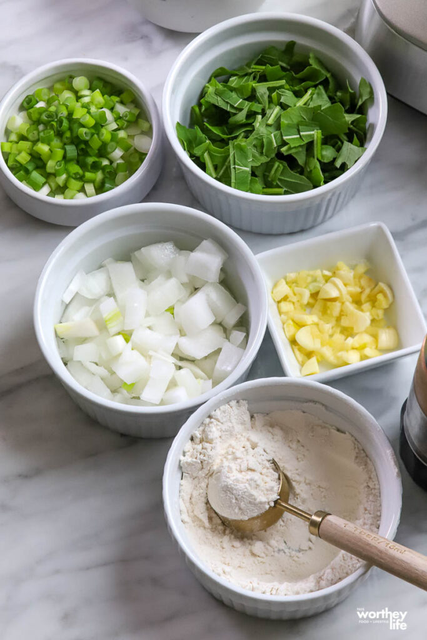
From where this photo was taken, how far away is the bowl of chopped leafy greens at (274, 119) (cm)? Return JSON.
Answer:
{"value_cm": 56.5}
How wide is the white bowl rim at (198, 421) where the fingers would close on it (cm)? Return JSON.
Answer:
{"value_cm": 9.8}
Range to the bowl of diced onion at (149, 314) (cm)? Return JSON.
Answer:
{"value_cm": 54.4}
